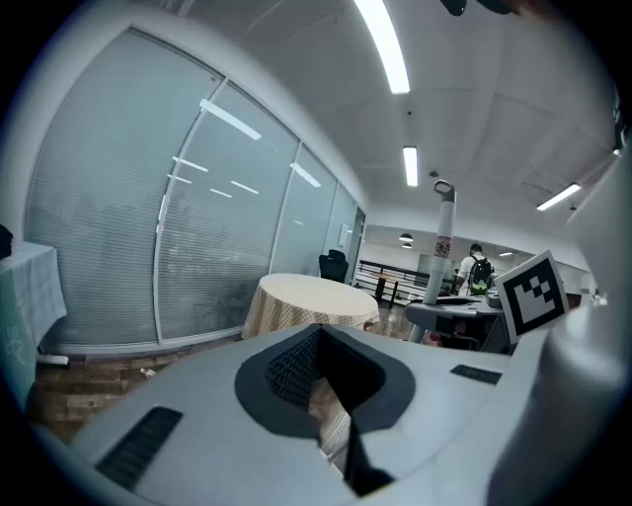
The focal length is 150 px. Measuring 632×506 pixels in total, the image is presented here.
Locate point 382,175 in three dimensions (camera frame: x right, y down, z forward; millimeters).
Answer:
(1589, -1866, 3269)

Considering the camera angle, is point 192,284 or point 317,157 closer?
point 192,284

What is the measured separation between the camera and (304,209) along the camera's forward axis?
1958 mm

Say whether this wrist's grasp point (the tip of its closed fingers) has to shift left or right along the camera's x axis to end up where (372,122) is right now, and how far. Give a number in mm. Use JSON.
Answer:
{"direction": "right", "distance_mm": 909}

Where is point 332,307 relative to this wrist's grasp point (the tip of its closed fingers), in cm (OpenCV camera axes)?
(8.2, 29.0, 77.1)

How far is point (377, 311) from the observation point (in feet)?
3.250

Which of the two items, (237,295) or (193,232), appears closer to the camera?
(193,232)

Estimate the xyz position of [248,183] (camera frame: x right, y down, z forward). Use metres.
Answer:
(-0.638, -0.632, 1.245)

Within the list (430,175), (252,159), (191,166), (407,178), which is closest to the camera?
(191,166)

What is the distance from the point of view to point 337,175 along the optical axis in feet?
8.071

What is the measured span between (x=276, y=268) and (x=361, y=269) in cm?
324.7

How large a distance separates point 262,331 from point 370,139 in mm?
3320

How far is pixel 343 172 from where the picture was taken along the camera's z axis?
102.70 inches

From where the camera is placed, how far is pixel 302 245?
2.068 meters

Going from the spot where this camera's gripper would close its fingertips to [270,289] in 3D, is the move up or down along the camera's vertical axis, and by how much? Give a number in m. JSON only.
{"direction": "down", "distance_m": 0.201}

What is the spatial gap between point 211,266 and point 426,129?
3.415 metres

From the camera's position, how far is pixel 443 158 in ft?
6.764

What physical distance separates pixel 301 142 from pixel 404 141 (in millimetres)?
1941

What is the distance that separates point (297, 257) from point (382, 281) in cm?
261.2

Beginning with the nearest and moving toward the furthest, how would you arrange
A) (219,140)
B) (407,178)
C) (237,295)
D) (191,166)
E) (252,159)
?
(191,166) < (219,140) < (252,159) < (237,295) < (407,178)

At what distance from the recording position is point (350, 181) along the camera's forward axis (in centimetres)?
290.1

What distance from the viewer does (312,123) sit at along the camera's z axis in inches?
66.48

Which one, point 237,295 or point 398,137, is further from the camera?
point 398,137

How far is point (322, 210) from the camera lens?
90.54 inches

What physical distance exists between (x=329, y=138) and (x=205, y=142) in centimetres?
187.4

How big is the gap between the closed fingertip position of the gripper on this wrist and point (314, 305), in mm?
800

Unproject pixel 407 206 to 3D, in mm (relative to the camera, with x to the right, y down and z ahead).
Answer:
(2495, -1271, 3719)
